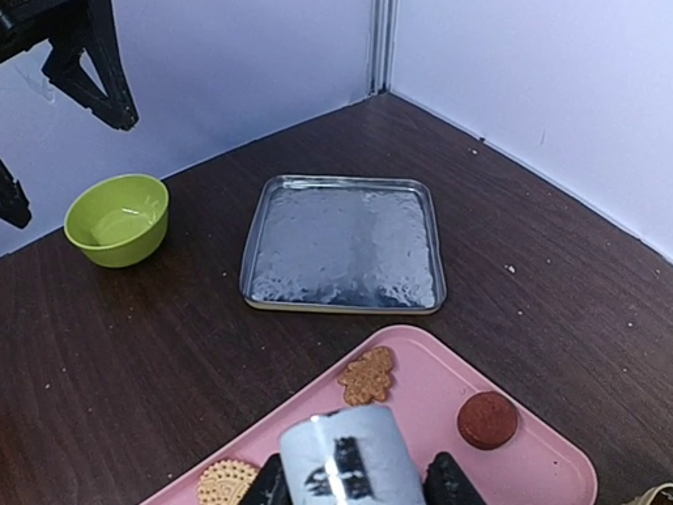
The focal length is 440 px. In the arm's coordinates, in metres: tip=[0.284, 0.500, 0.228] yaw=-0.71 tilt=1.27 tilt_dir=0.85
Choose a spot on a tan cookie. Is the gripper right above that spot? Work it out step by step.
Tan cookie: pixel (366, 381)
Going straight down, the gripper lands at: (361, 472)
Gap right in the image ≈ 0.013 m
Gap up in the image ≈ 0.137 m
Image right, in the arm's axes = (cos(yaw), sin(yaw)) = (cos(-0.71), sin(-0.71)) = (0.758, -0.652)
Image up, in the arm's axes = (-sin(yaw), cos(yaw)) = (0.652, 0.758)
Move = gap right · image right + gap up · image up = 0.013 · (0.758, -0.652) + 0.137 · (0.652, 0.758) = (0.099, 0.095) m
New position = tip + move = (0.284, 0.500) + (0.099, 0.095) = (0.383, 0.595) m
Length of the move = √(0.099² + 0.095²) = 0.137 m
Lined up (within 0.02 m)? 0.137 ≥ 0.02, so no
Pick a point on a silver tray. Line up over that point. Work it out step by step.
Silver tray: pixel (337, 243)
Going straight down, the gripper lands at: (361, 472)
Gap right in the image ≈ -0.012 m
Gap up in the image ≈ 0.293 m
Image right, in the arm's axes = (cos(yaw), sin(yaw)) = (cos(-0.71), sin(-0.71)) = (0.758, -0.652)
Image up, in the arm's axes = (-sin(yaw), cos(yaw)) = (0.652, 0.758)
Move = gap right · image right + gap up · image up = -0.012 · (0.758, -0.652) + 0.293 · (0.652, 0.758) = (0.182, 0.230) m
New position = tip + move = (0.284, 0.500) + (0.182, 0.230) = (0.466, 0.730) m
Length of the move = √(0.182² + 0.230²) = 0.293 m
Already lined up (within 0.02 m)? 0.293 ≥ 0.02, so no
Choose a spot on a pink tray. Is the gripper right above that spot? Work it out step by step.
Pink tray: pixel (537, 480)
Going straight down, the gripper lands at: (361, 472)
Gap right in the image ≈ 0.137 m
Gap up in the image ≈ 0.052 m
Image right, in the arm's axes = (cos(yaw), sin(yaw)) = (cos(-0.71), sin(-0.71)) = (0.758, -0.652)
Image up, in the arm's axes = (-sin(yaw), cos(yaw)) = (0.652, 0.758)
Move = gap right · image right + gap up · image up = 0.137 · (0.758, -0.652) + 0.052 · (0.652, 0.758) = (0.138, -0.050) m
New position = tip + move = (0.284, 0.500) + (0.138, -0.050) = (0.422, 0.450) m
Length of the move = √(0.138² + (-0.050)²) = 0.147 m
Lined up (within 0.02 m)? 0.147 ≥ 0.02, so no
